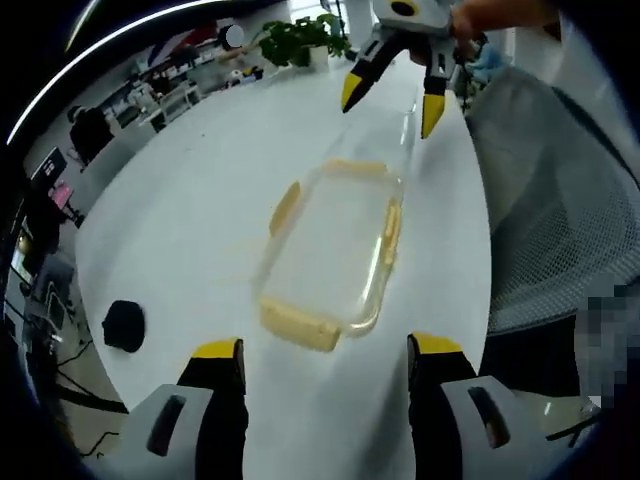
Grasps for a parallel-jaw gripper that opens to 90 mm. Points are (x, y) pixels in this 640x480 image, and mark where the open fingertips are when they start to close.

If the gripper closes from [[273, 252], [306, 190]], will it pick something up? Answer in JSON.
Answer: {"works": true}

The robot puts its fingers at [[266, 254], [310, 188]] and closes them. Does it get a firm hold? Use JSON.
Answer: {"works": true}

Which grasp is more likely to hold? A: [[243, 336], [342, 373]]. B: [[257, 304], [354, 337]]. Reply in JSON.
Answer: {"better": "B", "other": "misses"}

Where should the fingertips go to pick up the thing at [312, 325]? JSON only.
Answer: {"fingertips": [[258, 307], [347, 347]]}

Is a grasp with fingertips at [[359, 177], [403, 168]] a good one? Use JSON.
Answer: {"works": false, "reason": "slips"}

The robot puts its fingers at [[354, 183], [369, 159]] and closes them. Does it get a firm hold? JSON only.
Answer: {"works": true}

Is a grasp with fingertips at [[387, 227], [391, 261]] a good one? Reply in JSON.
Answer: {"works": false, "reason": "too_narrow"}

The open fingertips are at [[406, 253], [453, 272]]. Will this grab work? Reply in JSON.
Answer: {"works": false, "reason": "misses"}

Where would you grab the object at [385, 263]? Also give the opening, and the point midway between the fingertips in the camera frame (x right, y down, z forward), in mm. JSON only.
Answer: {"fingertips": [[369, 241], [408, 245]], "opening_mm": 35, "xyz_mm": [55, 2, 180]}

